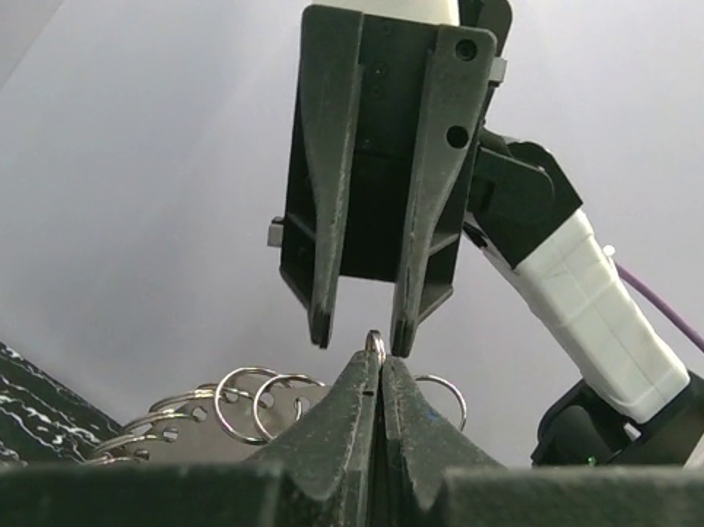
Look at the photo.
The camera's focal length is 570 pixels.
**Question:** Guess how far point 272,228 is from the lens. (Unit: mm) Digits only.
**Answer:** 241

**Question:** Is point 145,194 at less than 520mm from the camera?
**Answer:** no

**Question:** So how far away from us is point 272,63 in this picture? (Unit: mm) Digits only.
**Answer:** 716

**Question:** Is point 376,283 out past 2000mm from the camera?
**Answer:** no

**Question:** depth of point 130,59
(Unit: mm) Digits only.
**Answer:** 732

**Question:** What distance separates point 457,270 from the camera? (Unit: mm) Digits only.
**Answer:** 725

**Question:** How far off is point 285,260 from whoever took this picture? (Unit: mm) Digits only.
**Answer:** 230

**Question:** What's the spatial distance between point 272,63 and point 145,194? (Unit: mm) Digits only.
**Answer:** 229

